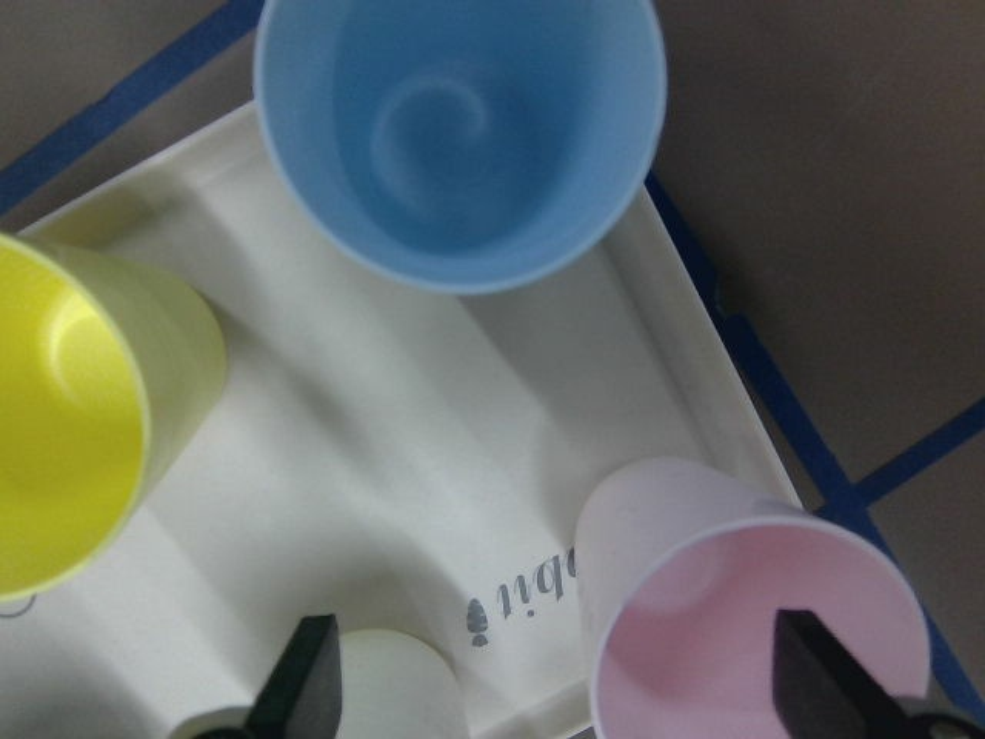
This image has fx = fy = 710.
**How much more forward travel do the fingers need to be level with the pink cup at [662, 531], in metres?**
0.011 metres

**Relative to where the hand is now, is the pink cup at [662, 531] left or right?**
right

